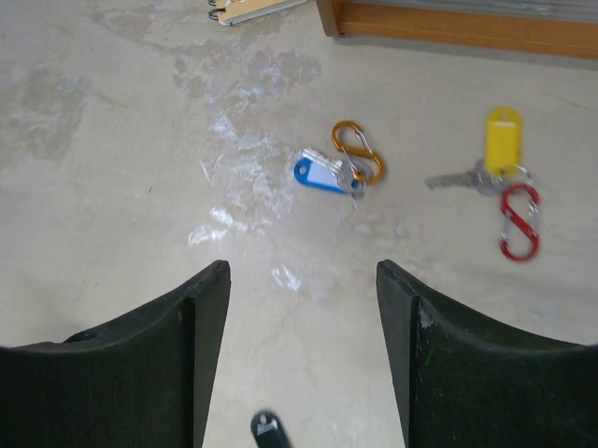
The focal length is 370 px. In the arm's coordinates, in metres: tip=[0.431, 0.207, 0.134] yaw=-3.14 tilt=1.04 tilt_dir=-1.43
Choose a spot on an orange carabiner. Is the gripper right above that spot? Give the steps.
Orange carabiner: pixel (366, 153)
Where the gripper would land: (341, 271)
Offset right in the image ~ 0.020 m
Offset up in the image ~ 0.085 m
Image right, in the arm's axes = (cos(yaw), sin(yaw)) = (cos(-3.14), sin(-3.14)) = (-1.000, -0.002)
Image up, in the arm's axes = (-sin(yaw), cos(yaw)) = (0.002, -1.000)
Move = offset right * image right + offset up * image up = 0.020 * (-1.000, -0.002) + 0.085 * (0.002, -1.000) = (-0.020, -0.085) m
New position = tip + move = (0.431, 0.207) + (-0.020, -0.085) = (0.411, 0.122) m
Length of the move = sqrt((-0.020)**2 + (-0.085)**2) = 0.087 m
Lined up (within 0.02 m)? 0.087 >= 0.02, so no
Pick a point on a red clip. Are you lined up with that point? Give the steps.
Red clip: pixel (528, 228)
Where the gripper would land: (341, 271)
Offset right in the image ~ 0.123 m
Offset up in the image ~ 0.028 m
Image right, in the arm's axes = (cos(yaw), sin(yaw)) = (cos(-3.14), sin(-3.14)) = (-1.000, -0.002)
Image up, in the arm's axes = (-sin(yaw), cos(yaw)) = (0.002, -1.000)
Move = offset right * image right + offset up * image up = 0.123 * (-1.000, -0.002) + 0.028 * (0.002, -1.000) = (-0.123, -0.028) m
New position = tip + move = (0.431, 0.207) + (-0.123, -0.028) = (0.308, 0.179) m
Length of the move = sqrt((-0.123)**2 + (-0.028)**2) = 0.126 m
Lined up (within 0.02 m)? 0.126 >= 0.02, so no
